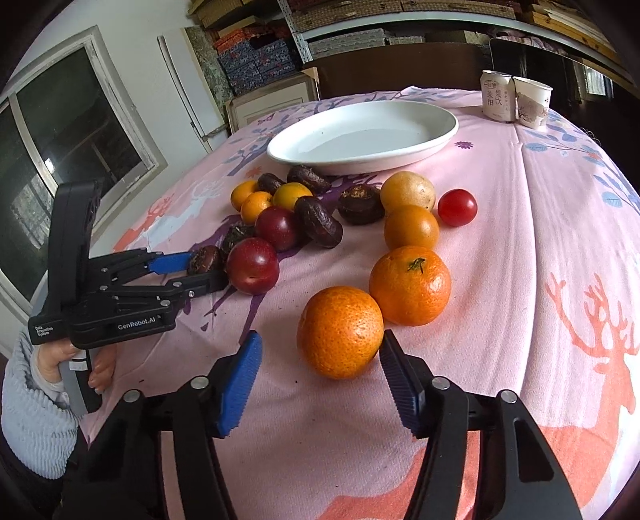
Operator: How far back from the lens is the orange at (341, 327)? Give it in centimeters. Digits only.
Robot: 10.3
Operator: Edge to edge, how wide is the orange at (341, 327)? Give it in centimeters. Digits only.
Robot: 3.9
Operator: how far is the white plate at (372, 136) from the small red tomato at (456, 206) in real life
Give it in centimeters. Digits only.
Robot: 21.0
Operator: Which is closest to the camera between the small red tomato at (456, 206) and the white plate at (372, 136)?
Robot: small red tomato
